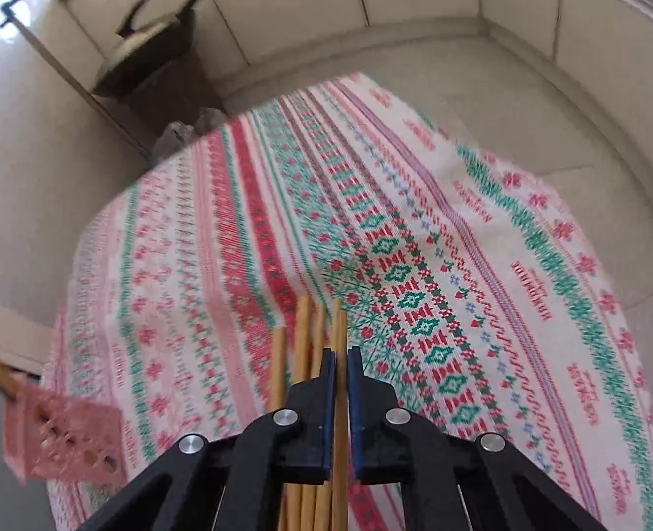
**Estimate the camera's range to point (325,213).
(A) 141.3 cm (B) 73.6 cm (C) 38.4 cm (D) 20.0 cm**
(D)

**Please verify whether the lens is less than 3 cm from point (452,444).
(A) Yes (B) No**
(B)

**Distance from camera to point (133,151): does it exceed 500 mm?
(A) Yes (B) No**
(A)

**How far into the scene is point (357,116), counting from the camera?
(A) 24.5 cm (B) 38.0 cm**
(A)

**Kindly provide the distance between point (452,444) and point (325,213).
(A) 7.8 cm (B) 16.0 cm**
(B)

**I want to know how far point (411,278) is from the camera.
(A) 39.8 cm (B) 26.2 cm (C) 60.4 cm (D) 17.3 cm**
(D)

